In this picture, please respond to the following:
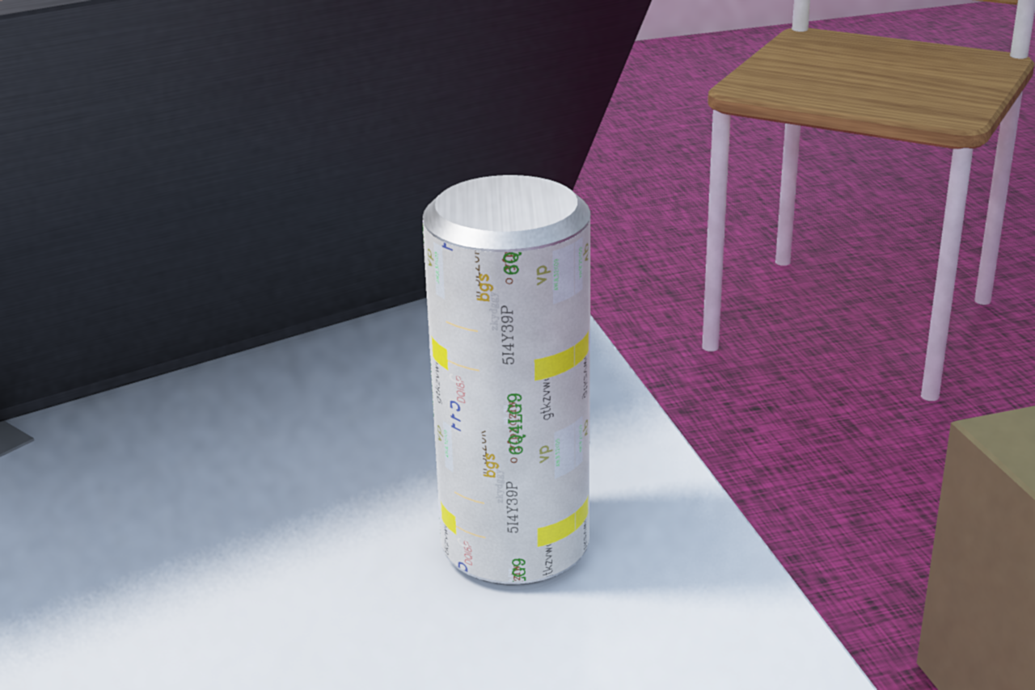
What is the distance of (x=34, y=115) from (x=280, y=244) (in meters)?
0.145

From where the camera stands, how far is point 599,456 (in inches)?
22.60

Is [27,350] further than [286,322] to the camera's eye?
No

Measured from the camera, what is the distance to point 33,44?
0.449 metres

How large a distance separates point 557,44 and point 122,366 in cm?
22.7

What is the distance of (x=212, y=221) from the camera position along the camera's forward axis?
22.33 inches

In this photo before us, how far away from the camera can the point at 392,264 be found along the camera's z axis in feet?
2.163

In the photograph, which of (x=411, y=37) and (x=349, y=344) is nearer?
(x=411, y=37)

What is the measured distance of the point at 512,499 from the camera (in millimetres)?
481

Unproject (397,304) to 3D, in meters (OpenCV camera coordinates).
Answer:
(-0.057, -0.019, 0.687)

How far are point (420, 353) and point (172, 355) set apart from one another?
10.8 centimetres

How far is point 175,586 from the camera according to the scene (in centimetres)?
50.7

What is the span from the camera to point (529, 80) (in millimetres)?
595

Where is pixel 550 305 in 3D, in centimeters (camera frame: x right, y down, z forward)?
(1.0, -1.2, 45.1)

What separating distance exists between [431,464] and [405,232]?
12.1cm

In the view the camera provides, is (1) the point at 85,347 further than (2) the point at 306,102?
Yes

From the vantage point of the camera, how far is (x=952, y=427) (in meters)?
1.628

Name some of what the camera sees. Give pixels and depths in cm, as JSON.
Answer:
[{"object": "laptop", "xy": [259, 164], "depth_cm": 55.3}]
